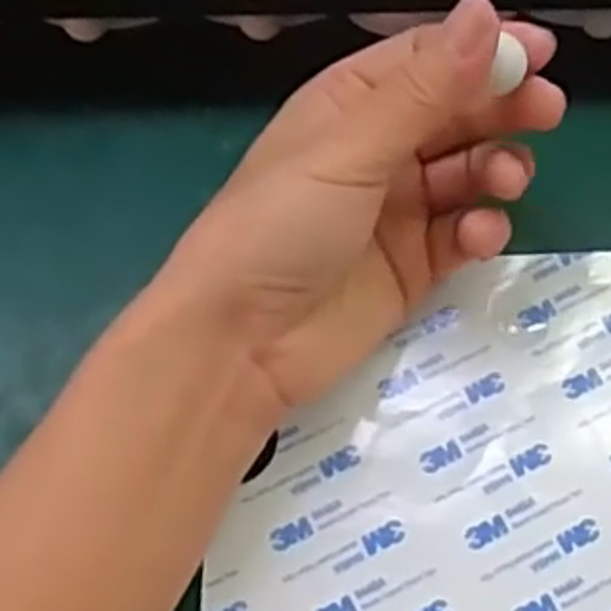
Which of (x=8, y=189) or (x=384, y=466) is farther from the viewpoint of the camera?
(x=8, y=189)

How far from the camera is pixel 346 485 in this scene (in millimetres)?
331

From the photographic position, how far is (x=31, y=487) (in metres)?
0.285

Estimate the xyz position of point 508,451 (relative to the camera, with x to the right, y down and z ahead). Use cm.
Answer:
(6.4, 4.6, 32.7)

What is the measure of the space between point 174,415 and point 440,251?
100 millimetres

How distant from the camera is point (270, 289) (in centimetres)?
28.7

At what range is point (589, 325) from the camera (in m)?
0.341

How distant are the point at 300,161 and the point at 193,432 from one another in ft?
0.255

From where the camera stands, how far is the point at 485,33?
0.272m

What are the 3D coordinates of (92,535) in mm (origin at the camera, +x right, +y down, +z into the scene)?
(-54, 59, 284)

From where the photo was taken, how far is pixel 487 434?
1.085 feet

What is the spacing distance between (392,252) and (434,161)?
0.032m

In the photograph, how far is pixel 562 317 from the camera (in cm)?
34.4

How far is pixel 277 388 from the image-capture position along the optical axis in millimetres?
301

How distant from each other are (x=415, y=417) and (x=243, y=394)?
6.6 cm

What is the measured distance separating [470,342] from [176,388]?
0.341 feet

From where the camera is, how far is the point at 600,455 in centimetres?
32.4

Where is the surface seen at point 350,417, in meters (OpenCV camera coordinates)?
(0.015, 0.036, 0.339)

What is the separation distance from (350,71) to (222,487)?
0.126m
